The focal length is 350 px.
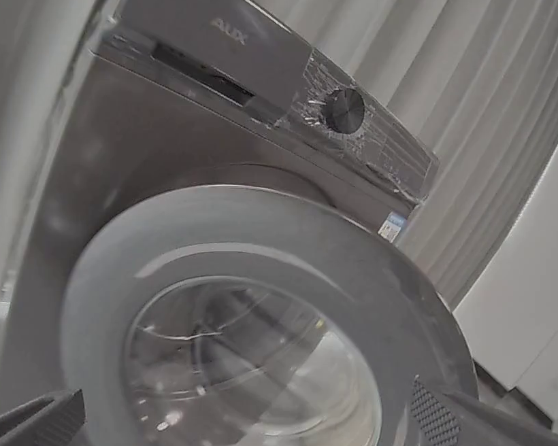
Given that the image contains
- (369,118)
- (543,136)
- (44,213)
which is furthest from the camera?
(543,136)

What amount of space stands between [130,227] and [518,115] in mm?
1969

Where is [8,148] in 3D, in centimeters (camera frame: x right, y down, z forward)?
(-54.9, -15.2, 59.0)

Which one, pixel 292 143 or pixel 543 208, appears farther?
pixel 543 208

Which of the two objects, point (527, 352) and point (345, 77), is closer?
point (345, 77)

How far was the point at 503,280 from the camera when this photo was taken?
241.1cm

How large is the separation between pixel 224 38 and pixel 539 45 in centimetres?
187.1

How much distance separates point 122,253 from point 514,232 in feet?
9.204

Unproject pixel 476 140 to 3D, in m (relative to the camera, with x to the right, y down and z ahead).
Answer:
(0.899, -0.367, 1.489)

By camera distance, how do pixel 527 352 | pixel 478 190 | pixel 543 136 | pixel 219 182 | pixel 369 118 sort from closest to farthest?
pixel 219 182
pixel 369 118
pixel 478 190
pixel 543 136
pixel 527 352

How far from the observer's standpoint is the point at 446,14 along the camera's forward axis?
1.070 meters

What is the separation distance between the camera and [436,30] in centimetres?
108.9

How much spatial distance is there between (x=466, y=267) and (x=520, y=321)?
2.242 feet

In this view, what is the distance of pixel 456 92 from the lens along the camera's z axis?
4.068ft

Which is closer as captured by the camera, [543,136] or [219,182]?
[219,182]

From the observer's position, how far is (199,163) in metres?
0.390

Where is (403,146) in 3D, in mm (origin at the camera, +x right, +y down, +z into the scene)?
(200, -121, 550)

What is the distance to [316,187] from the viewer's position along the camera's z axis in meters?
0.501

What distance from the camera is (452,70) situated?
114.8 cm

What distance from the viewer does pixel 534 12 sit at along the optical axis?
1.265 metres

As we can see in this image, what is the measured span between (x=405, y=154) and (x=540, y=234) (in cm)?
241.8

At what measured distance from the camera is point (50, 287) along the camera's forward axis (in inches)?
14.50

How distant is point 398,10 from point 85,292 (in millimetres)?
1119
